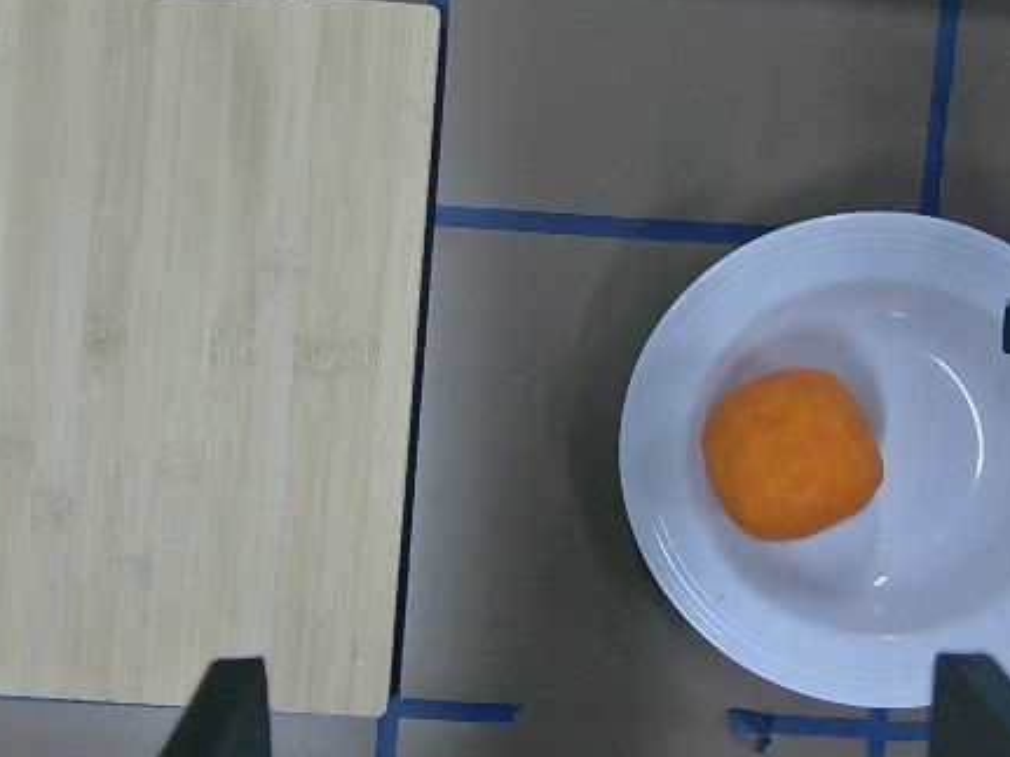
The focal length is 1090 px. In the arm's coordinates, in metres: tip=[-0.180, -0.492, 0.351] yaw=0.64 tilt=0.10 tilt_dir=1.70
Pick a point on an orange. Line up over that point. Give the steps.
Orange: at (793, 460)
Going straight down, the gripper lands at: (500, 398)
Gap right in the image ≈ 0.123 m
Gap up in the image ≈ -0.023 m
Image right, in the arm's axes = (cos(yaw), sin(yaw)) = (cos(0.64), sin(0.64)) = (0.802, 0.597)
Image up, in the arm's axes = (-sin(yaw), cos(yaw)) = (-0.597, 0.802)
Move = gap right · image right + gap up · image up = 0.123 · (0.802, 0.597) + (-0.023) · (-0.597, 0.802) = (0.112, 0.055) m
Goal = tip + move = (-0.180, -0.492) + (0.112, 0.055) = (-0.068, -0.437) m
Distance to move = √(0.112² + 0.055²) = 0.125 m
Already lined up (within 0.02 m)? 0.125 ≥ 0.02, so no
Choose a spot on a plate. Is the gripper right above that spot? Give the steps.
Plate: at (992, 547)
Going straight down, the gripper lands at: (500, 398)
Gap right in the image ≈ 0.232 m
Gap up in the image ≈ -0.077 m
Image right, in the arm's axes = (cos(yaw), sin(yaw)) = (cos(0.64), sin(0.64)) = (0.802, 0.597)
Image up, in the arm's axes = (-sin(yaw), cos(yaw)) = (-0.597, 0.802)
Move = gap right · image right + gap up · image up = 0.232 · (0.802, 0.597) + (-0.077) · (-0.597, 0.802) = (0.232, 0.077) m
Goal = tip + move = (-0.180, -0.492) + (0.232, 0.077) = (0.052, -0.415) m
Distance to move = √(0.232² + 0.077²) = 0.244 m
Lined up (within 0.02 m)? 0.244 ≥ 0.02, so no
